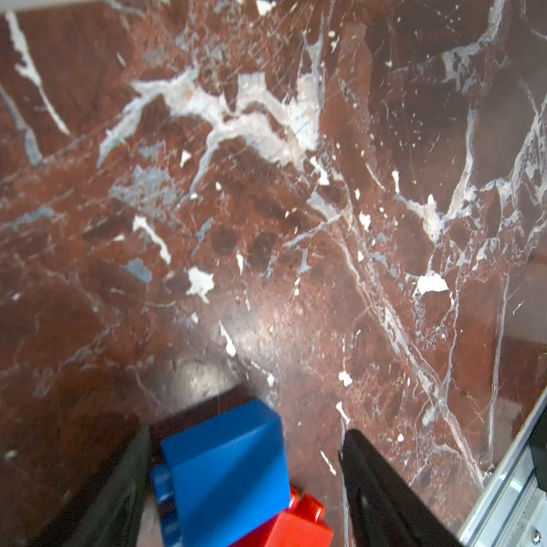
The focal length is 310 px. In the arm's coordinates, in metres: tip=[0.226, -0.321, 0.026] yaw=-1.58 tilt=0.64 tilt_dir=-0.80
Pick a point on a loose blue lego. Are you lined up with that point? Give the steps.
Loose blue lego: at (226, 473)
Going straight down, the gripper lands at: (237, 443)
Gap right in the picture ≈ -0.004 m
Gap up in the picture ≈ -0.008 m
Picture right, in the arm's axes = (cos(yaw), sin(yaw)) = (cos(-1.58), sin(-1.58)) = (-0.009, -1.000)
Picture up, in the arm's axes = (-sin(yaw), cos(yaw)) = (1.000, -0.009)
Move = gap right · picture right + gap up · picture up = -0.004 · (-0.009, -1.000) + (-0.008) · (1.000, -0.009) = (-0.008, 0.004) m
Goal = tip + move = (0.226, -0.321) + (-0.008, 0.004) = (0.218, -0.317) m
Length of the move = √((-0.008)² + 0.004²) = 0.009 m
Lined up (within 0.02 m)? 0.009 < 0.02, so yes
